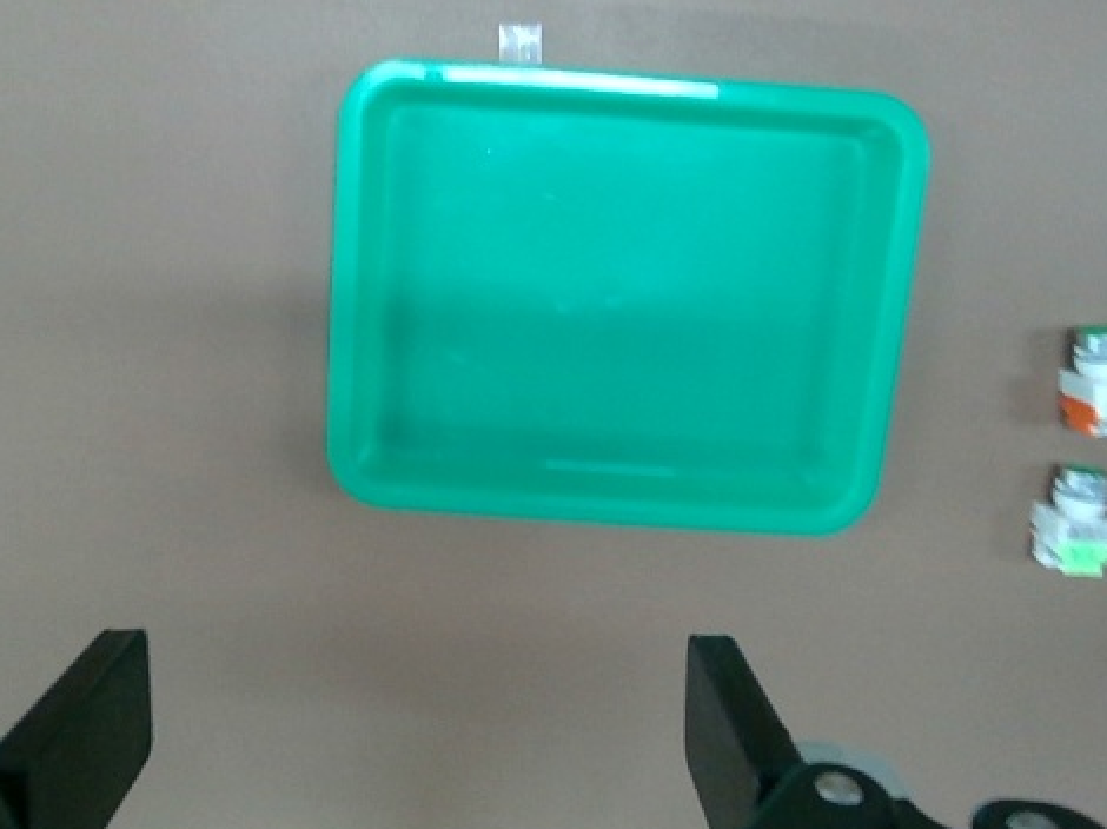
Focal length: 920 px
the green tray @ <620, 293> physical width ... 334 mm
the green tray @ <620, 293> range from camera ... 561 mm
